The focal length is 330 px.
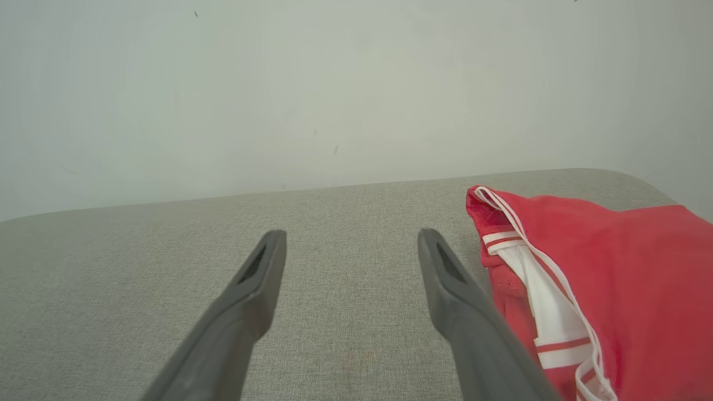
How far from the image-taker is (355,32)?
50.4cm

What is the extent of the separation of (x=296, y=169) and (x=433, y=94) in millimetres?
279

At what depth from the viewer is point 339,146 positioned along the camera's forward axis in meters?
0.602

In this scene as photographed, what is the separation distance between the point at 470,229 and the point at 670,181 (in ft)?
1.735

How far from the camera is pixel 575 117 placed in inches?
21.37

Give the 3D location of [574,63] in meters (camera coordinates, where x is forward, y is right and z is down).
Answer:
(0.500, 0.335, -0.212)

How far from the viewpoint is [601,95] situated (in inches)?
20.50

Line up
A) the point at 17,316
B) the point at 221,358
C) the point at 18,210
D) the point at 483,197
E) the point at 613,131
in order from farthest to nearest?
the point at 18,210
the point at 613,131
the point at 17,316
the point at 483,197
the point at 221,358

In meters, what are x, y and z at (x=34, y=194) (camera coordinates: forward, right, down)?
(0.716, -0.708, -0.014)

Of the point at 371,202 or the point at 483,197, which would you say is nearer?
the point at 483,197

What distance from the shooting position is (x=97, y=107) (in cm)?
59.7

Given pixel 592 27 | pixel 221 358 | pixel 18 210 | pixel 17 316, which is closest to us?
pixel 221 358

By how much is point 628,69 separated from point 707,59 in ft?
0.393

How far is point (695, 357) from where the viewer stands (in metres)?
0.172

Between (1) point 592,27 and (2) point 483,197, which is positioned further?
(1) point 592,27

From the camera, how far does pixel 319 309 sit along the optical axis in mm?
267

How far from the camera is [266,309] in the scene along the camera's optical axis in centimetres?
8.5

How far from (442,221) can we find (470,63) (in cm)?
29.9

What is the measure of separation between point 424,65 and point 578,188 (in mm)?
285

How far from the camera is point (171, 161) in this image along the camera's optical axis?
0.642 m

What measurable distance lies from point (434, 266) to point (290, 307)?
209 millimetres

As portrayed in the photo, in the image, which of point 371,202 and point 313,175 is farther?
point 313,175

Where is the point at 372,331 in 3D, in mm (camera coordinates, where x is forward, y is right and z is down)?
(246, 12, 97)
